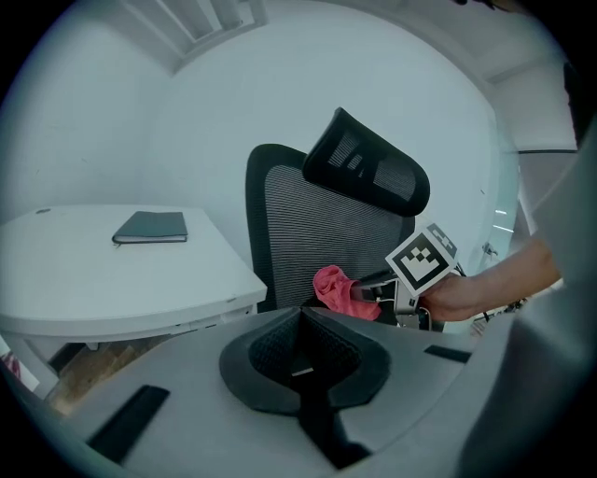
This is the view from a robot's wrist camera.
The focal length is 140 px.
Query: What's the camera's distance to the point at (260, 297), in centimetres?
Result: Its depth is about 18.3 cm.
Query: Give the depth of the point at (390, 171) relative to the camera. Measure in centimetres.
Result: It's 29.1 cm away.
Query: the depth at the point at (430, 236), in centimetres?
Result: 13.2 cm or so.
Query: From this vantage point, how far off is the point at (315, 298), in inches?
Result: The depth is 10.9 in.
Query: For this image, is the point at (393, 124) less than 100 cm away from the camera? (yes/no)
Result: yes
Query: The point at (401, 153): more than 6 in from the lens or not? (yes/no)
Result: yes
